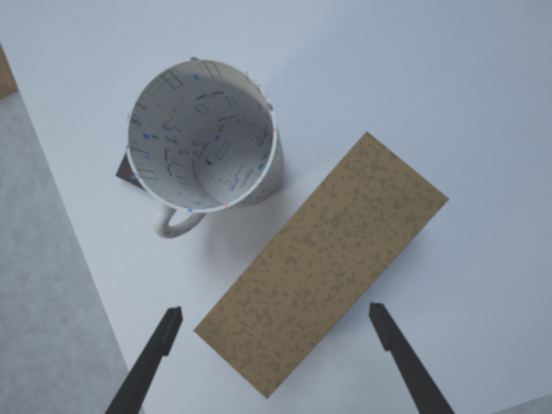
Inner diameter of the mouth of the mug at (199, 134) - 8.8 cm
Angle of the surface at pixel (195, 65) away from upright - 0°
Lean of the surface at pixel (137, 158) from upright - 1°
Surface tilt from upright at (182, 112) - 1°
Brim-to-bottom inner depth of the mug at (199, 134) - 10.5 cm
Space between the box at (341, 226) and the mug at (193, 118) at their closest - 2.7 cm
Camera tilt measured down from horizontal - 85°
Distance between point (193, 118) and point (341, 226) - 14.8 cm
